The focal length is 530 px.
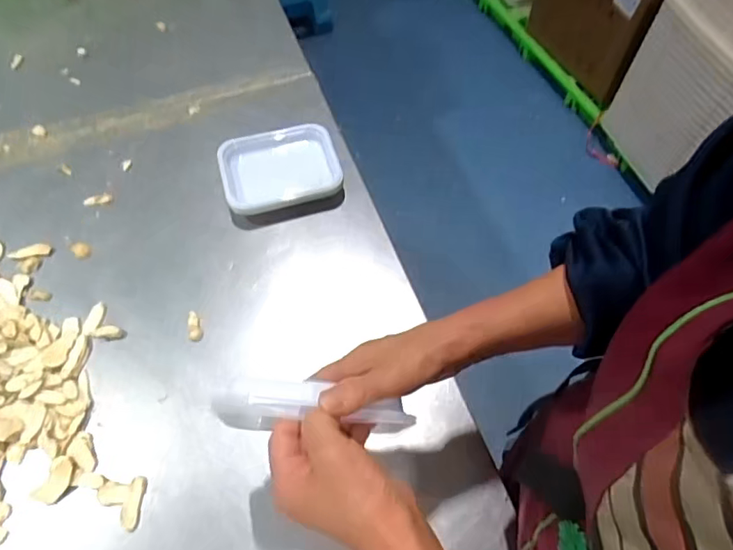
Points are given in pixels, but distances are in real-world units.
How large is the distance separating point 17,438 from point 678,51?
1.43m

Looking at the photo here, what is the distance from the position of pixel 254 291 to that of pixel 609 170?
1.40 metres

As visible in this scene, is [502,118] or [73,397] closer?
[73,397]

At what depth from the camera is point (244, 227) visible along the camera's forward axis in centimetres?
67.3

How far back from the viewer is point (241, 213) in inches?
26.13

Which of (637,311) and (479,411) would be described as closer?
(637,311)

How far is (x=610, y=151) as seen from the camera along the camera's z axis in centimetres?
165.3

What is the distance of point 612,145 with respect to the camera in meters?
1.66

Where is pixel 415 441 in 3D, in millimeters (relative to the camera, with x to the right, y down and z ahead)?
(51, 171, 538)

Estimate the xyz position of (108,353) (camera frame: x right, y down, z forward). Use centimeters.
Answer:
(-28.4, 8.7, 59.5)

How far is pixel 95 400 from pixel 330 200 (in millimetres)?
351

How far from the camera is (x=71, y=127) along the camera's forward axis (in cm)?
74.9

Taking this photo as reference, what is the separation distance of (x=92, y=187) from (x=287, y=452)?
52.6 centimetres

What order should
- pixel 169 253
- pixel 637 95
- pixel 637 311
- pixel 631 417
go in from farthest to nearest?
pixel 637 95, pixel 169 253, pixel 637 311, pixel 631 417

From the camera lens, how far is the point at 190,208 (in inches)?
27.69

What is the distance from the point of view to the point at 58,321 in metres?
0.62

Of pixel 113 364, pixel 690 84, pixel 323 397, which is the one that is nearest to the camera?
pixel 323 397

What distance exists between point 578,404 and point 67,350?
1.739 ft

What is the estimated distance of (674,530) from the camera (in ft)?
0.66

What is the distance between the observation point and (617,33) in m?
1.55

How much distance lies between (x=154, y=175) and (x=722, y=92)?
1.21m

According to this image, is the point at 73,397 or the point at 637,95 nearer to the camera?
the point at 73,397

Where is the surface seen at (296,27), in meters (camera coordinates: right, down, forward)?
(-0.251, -0.887, 1.901)
